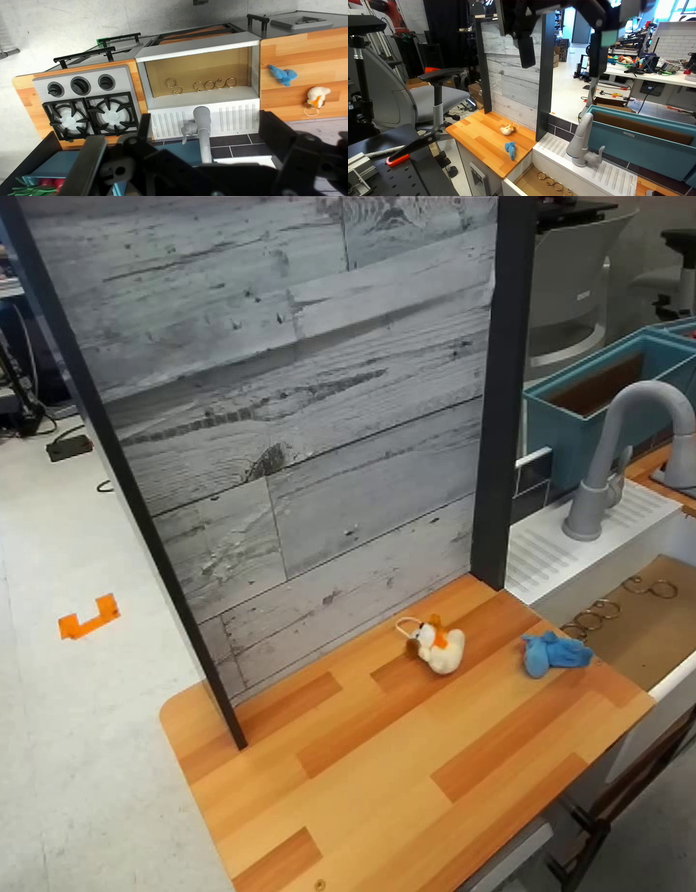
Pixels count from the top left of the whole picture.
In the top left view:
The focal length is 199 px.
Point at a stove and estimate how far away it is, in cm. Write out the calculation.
Location: (82, 90)
Opposite edges: (45, 111), (136, 98)
Apparent span = √((136 − 45)² + (111 − 98)²) = 92 px
Physical span ≈ 29.1 cm
Depth = focal length × physical span ÷ apparent span = 199 × 29.1 ÷ 92 = 62.9 cm
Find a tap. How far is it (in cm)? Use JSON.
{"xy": [202, 123], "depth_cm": 59.5}
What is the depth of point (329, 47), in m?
0.516
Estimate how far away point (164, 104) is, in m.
0.660
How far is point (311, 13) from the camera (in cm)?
73.8
